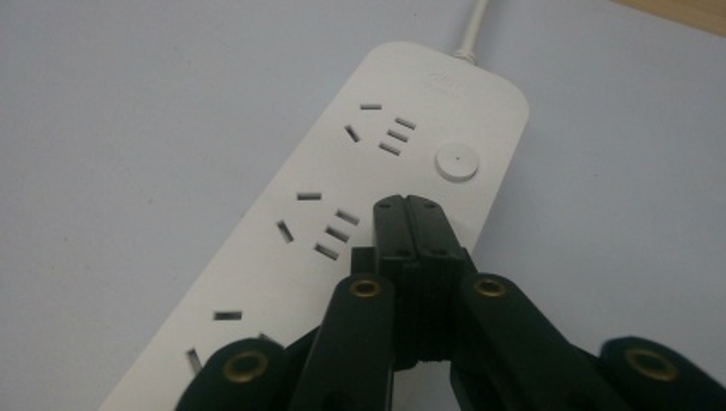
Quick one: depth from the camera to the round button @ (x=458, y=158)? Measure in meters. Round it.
0.13 meters
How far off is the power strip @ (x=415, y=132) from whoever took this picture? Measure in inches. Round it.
5 inches
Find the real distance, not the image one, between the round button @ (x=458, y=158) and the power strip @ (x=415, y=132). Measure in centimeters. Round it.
2 centimeters
